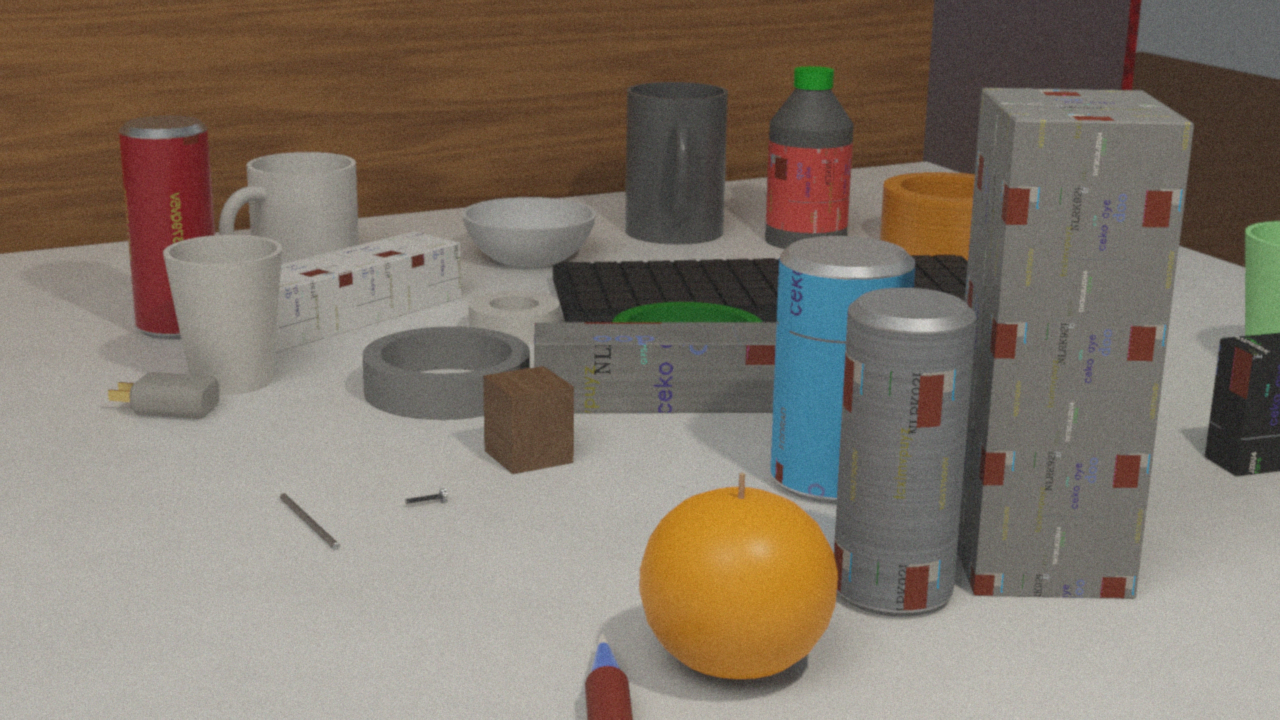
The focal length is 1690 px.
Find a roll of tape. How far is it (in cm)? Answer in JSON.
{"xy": [513, 312], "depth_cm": 107.1}
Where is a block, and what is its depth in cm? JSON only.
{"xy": [528, 419], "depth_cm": 86.5}
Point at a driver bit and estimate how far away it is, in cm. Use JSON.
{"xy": [310, 521], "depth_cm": 80.4}
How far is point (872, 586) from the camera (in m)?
0.72
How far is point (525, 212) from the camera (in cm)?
129.2
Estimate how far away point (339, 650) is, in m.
0.69
